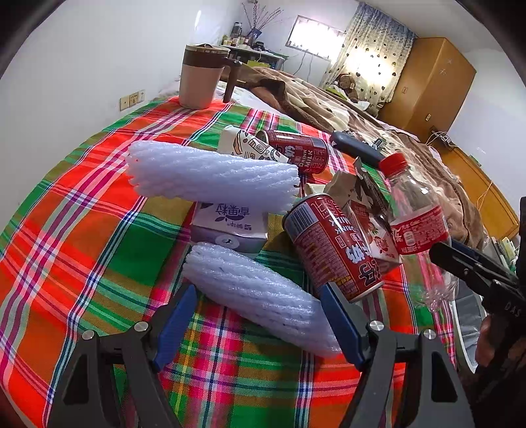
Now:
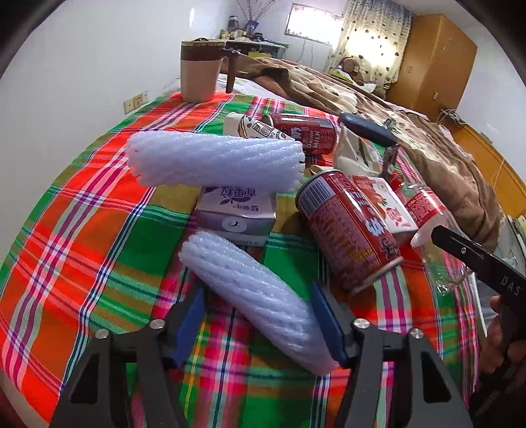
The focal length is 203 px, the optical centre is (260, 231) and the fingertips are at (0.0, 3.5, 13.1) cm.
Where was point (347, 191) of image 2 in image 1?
[333, 216]
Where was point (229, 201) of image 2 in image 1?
[224, 219]
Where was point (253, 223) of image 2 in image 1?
[246, 241]
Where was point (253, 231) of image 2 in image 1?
[244, 248]
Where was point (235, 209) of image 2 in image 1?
[229, 227]
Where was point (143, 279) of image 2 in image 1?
[134, 288]
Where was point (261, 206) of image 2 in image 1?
[254, 225]
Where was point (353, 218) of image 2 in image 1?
[334, 245]
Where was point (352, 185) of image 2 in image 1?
[338, 210]
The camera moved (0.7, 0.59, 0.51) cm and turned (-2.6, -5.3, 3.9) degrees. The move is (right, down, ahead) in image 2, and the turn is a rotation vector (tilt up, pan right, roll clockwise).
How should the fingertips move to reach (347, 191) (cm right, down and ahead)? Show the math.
Same point in image 1: (333, 216)
Lens distortion: too large to triangulate
Estimated depth ≈ 12.9 cm
Right of the camera ≈ 6.0 cm
Down from the camera ≈ -2.7 cm
From the fingertips = (right, down, depth) - fingertips = (6.0, -2.7, 12.9) - (0.0, 3.5, 13.1) = (6.0, -6.2, -0.2) cm
Is that point where the fingertips would close? no
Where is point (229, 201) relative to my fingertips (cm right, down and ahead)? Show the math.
Same point in image 1: (224, 219)
Lens distortion: small
Without the rotation = (224, 219) rotated by (2.6, 5.3, -3.9) degrees = (242, 212)
Shift in x = 242 - 229 = 13 px
Pixels from centre = 242 - 260 = -18 px
Depth = (focal length · move right - pixels from centre · move ahead) / shift = (203 · 0.7 - (-18) · 0.51) / 13 = (142.1 - (-9.18)) / 13 = 151.28 / 13 = 11.6 cm
Right of the camera = (x - centre x) · depth / focal length = (229 - 260) · 11.6 / 203 = -1.8 cm
Down from the camera = (y - centre y) · depth / focal length = (201 - 231) · 11.6 / 203 = -1.7 cm
From the fingertips = (right, down, depth) - fingertips = (-1.8, -1.7, 11.6) - (0.0, 3.5, 13.1) = (-1.8, -5.2, -1.5) cm
Is that point where the fingertips would close? no
